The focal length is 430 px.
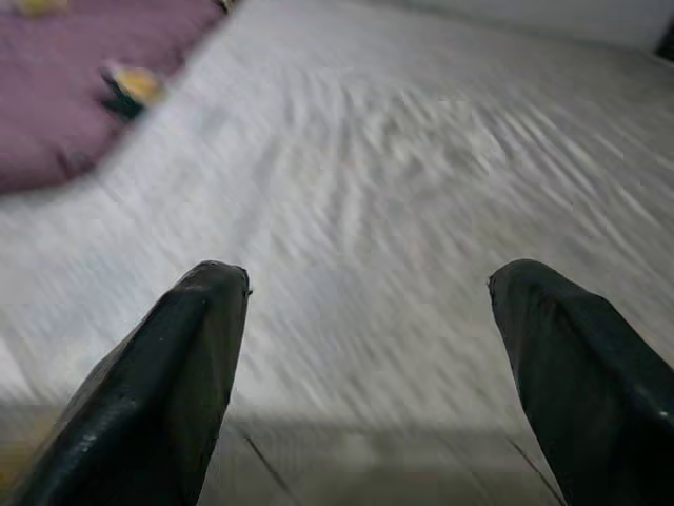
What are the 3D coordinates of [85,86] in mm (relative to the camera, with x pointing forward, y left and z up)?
(445, 263, 170)

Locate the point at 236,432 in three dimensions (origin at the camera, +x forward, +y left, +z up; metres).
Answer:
(0.217, 0.051, -0.093)

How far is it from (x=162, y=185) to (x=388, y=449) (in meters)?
0.279

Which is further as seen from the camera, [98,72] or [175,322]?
[98,72]

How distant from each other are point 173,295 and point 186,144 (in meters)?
0.393

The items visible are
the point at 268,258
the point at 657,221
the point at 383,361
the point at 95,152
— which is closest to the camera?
the point at 383,361

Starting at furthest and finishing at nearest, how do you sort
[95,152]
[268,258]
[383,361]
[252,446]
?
[95,152] → [268,258] → [383,361] → [252,446]

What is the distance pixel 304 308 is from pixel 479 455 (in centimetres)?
13.3

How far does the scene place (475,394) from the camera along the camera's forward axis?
25.1 centimetres

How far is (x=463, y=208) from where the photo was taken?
42.2 cm

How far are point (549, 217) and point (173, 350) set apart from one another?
44.6 cm

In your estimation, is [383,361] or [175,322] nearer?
[175,322]

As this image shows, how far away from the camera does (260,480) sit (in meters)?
0.218

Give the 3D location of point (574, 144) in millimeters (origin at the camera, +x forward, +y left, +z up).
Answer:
(614, -341, 151)

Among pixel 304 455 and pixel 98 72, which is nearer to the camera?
pixel 304 455

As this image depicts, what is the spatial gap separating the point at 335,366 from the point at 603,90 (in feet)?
3.112

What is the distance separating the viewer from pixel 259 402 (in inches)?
8.90

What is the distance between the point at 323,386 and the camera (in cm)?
24.0

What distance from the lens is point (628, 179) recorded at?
0.552 meters

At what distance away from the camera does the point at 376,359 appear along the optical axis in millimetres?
259

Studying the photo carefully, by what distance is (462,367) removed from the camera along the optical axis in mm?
265

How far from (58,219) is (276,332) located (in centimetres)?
18.8

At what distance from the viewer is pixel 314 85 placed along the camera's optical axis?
62.8 centimetres
